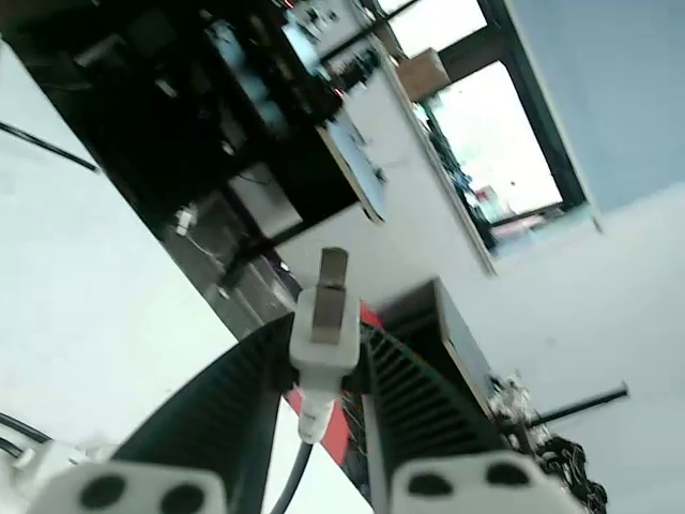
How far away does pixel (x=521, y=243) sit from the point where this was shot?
223.8 cm

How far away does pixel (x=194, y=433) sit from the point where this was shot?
8.7 cm

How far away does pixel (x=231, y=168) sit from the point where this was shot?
151.1 cm

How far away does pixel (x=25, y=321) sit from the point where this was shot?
34.8 cm

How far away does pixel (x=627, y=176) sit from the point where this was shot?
206.0 cm

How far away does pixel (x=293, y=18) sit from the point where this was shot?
144.4 cm

